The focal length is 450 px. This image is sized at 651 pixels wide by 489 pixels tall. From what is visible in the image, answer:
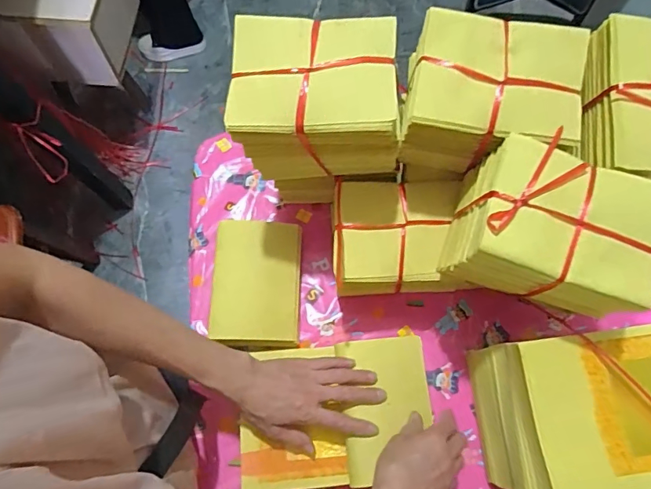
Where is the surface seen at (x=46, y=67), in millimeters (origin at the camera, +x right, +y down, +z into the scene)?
(-730, -464, 1216)

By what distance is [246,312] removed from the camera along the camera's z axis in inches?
23.37

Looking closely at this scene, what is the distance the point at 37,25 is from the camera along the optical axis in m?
1.089

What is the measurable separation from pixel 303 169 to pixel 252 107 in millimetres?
107

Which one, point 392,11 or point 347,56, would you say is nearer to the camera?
point 347,56

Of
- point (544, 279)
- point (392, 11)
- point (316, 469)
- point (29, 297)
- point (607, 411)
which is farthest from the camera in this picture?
point (392, 11)

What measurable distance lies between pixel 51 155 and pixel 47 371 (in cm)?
87.3

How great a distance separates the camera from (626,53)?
45.1 centimetres

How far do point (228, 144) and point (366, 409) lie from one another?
1.448 feet

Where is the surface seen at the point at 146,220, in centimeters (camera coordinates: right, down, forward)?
(-57.0, -7.7, 146.1)

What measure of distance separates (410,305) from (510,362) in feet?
0.578

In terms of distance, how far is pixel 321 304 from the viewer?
63.2cm

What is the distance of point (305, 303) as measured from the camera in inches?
24.98

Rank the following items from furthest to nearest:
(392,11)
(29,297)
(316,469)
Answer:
(392,11) → (316,469) → (29,297)

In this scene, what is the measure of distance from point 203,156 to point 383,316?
0.364 meters

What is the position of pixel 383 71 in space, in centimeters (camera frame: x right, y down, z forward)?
(5.6, -16.5, 42.9)

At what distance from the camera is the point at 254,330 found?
58.4 cm

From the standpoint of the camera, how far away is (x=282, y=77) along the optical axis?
1.431 ft

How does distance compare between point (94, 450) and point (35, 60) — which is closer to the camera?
point (94, 450)

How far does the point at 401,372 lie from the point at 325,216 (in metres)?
0.251

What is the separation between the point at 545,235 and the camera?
390 mm

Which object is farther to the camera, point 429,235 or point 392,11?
point 392,11

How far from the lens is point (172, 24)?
1.714 meters
